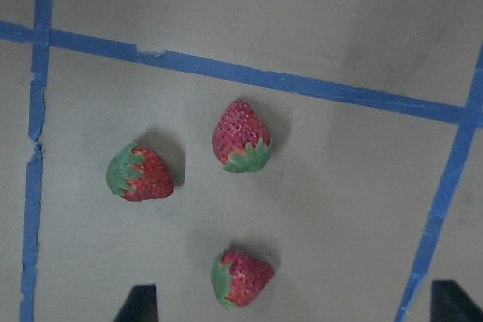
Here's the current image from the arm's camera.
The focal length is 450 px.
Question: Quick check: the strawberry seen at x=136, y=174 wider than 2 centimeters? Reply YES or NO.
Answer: YES

